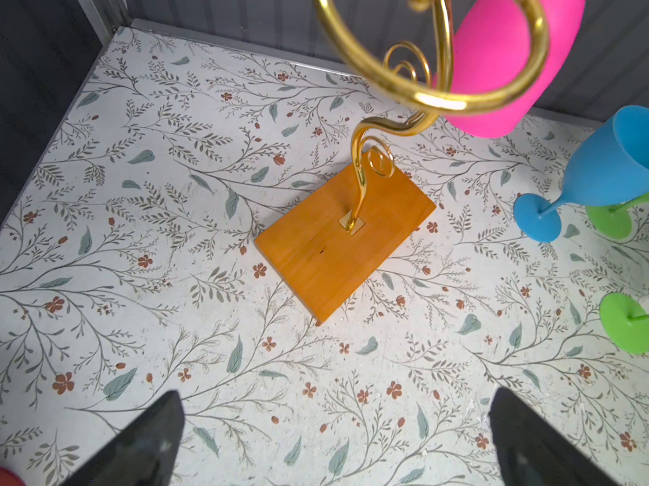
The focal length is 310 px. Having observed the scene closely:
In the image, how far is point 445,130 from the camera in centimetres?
48.8

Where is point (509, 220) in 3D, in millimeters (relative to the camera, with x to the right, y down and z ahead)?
(268, -31, 443)

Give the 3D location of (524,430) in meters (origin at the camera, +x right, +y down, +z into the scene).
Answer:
(0.050, 0.044, 0.079)

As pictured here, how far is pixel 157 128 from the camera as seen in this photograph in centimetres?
42.4

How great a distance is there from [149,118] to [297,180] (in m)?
0.22

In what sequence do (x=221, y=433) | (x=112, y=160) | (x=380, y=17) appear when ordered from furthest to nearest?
(x=380, y=17) → (x=112, y=160) → (x=221, y=433)

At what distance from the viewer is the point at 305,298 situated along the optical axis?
351 millimetres

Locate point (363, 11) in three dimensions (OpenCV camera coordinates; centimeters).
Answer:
(5.9, -33.1, 45.9)

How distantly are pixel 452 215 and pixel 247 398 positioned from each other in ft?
1.10

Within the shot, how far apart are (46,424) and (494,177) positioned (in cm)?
59.5

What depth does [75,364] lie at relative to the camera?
12.68 inches

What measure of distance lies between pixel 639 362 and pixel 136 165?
26.89 inches

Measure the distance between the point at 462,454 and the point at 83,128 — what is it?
58.0 centimetres

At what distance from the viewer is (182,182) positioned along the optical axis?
0.40 meters

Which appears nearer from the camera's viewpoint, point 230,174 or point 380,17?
point 230,174

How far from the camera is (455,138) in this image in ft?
1.59

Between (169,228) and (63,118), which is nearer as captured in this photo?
(169,228)

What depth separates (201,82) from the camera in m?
0.46

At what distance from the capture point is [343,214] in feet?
1.29

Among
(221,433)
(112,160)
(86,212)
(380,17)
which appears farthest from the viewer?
(380,17)

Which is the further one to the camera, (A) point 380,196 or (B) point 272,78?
(B) point 272,78

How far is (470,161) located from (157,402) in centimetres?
49.5

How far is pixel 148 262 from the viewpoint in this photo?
36.4 cm
